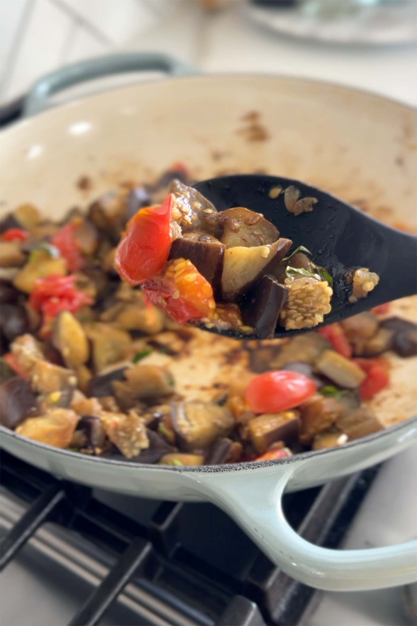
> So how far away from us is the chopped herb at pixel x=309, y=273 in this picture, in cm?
24 cm
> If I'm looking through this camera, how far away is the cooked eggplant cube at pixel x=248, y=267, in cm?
23 cm
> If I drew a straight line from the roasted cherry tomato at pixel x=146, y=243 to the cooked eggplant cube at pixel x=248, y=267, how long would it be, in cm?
3 cm
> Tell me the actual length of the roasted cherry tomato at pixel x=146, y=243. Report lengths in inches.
1 in
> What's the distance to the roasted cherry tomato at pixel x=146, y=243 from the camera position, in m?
0.23 m
